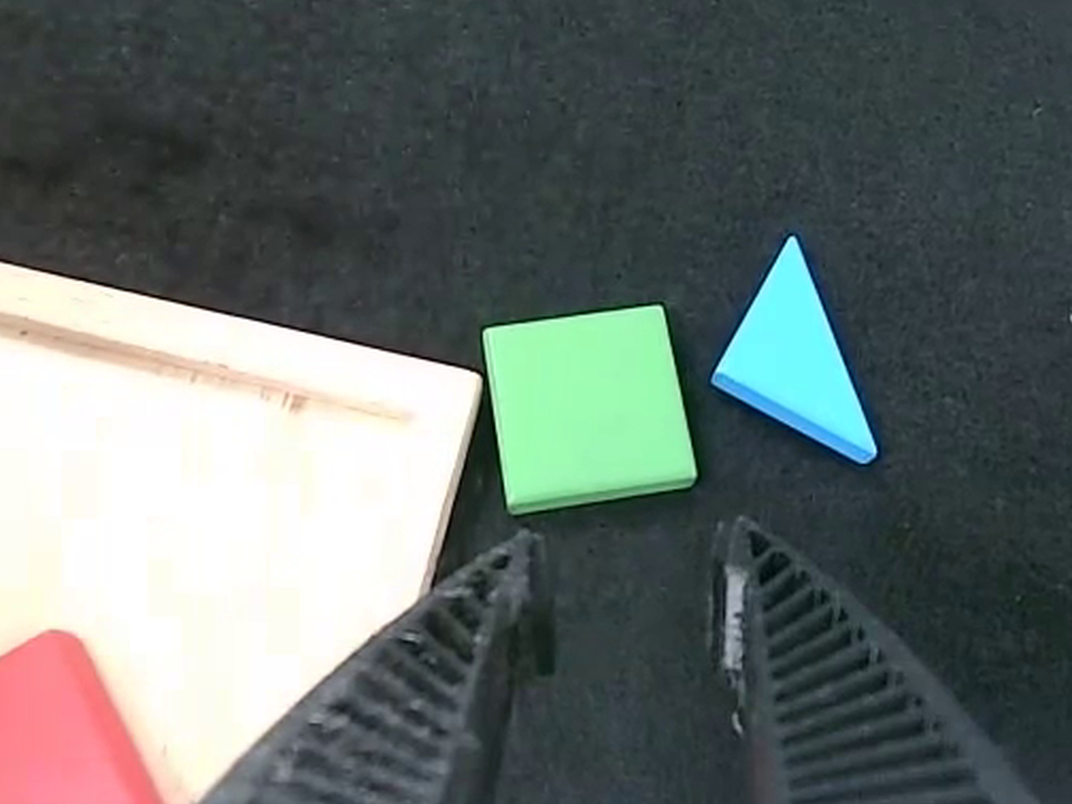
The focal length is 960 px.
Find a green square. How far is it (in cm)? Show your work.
Position in the image: (590, 420)
Edges: (574, 316), (603, 499)
Span in the image = sqrt((603 - 574)**2 + (499 - 316)**2) = 185 px
Actual span ~ 3.6 cm
Depth = focal length * actual span / span in the image = 960 * 3.6 / 185 = 18.7 cm
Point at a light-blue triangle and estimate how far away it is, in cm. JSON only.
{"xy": [783, 366], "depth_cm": 18.5}
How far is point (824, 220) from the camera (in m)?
0.205
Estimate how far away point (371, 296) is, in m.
0.194
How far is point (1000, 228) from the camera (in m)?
0.207
